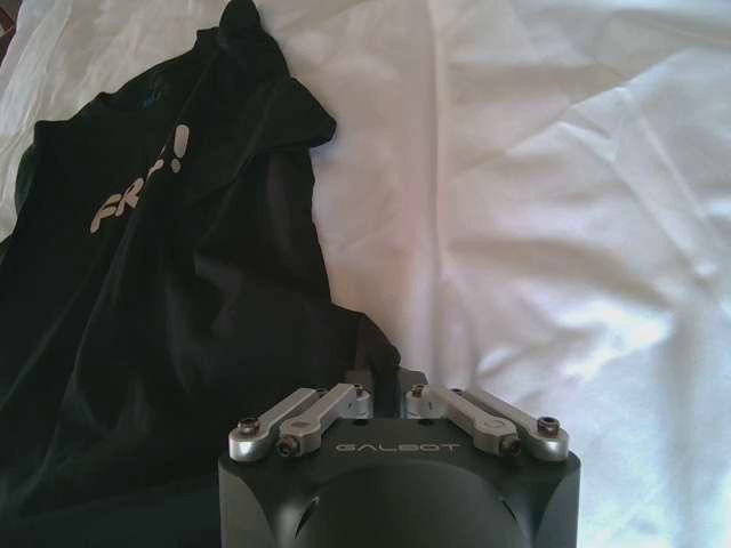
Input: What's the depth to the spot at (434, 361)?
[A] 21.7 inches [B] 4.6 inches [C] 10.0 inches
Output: C
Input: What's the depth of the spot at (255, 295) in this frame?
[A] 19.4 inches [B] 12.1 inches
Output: B
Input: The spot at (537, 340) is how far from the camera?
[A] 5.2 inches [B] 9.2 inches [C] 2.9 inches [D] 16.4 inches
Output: B
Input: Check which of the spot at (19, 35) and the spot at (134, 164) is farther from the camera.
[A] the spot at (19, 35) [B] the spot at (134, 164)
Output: A
